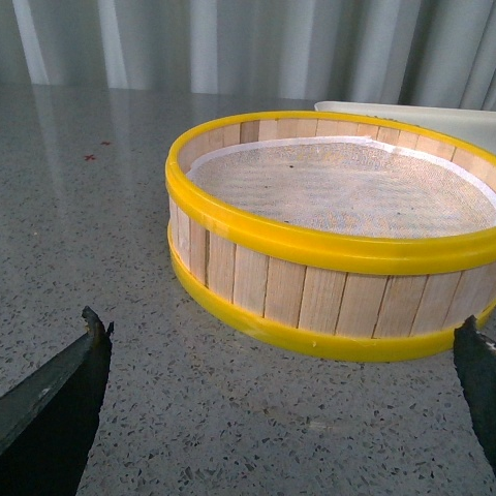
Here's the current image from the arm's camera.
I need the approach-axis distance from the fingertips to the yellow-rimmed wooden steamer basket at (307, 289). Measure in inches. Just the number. 2.9
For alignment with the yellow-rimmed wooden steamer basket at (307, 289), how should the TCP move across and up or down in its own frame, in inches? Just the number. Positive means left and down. -0.8, 1.4
